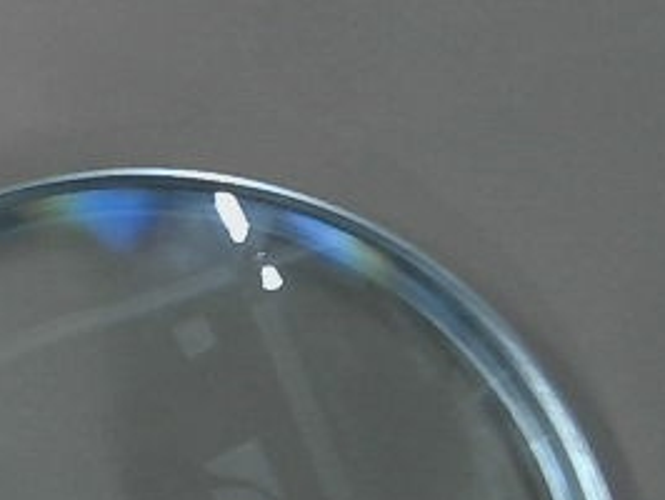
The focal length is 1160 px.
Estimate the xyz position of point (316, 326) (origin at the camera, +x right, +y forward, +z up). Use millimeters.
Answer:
(-3, 208, -14)

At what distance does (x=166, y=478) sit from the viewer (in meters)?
0.20

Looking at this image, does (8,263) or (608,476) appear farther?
(608,476)

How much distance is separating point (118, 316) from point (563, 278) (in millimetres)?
82

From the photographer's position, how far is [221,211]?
0.20 m

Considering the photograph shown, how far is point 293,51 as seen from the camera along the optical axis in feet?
0.69

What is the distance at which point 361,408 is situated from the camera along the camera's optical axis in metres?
0.21

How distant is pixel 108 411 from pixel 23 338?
0.065 feet

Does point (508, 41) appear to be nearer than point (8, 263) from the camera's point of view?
No

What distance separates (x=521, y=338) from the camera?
0.718 ft

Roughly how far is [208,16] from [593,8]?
7.2 cm

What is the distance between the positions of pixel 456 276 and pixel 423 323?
11mm

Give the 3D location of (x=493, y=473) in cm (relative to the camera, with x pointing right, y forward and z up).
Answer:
(2.8, 21.4, -4.0)

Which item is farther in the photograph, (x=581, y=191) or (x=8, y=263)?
(x=581, y=191)

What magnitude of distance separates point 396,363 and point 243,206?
0.128ft

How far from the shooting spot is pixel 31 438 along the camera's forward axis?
20.0 centimetres

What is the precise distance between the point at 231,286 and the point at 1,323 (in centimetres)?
4.1

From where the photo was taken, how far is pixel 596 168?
223 mm

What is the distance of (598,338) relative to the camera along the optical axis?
223 mm

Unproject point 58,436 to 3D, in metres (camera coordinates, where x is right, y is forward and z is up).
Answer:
(-0.048, 0.201, -0.033)

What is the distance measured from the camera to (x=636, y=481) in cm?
22.5
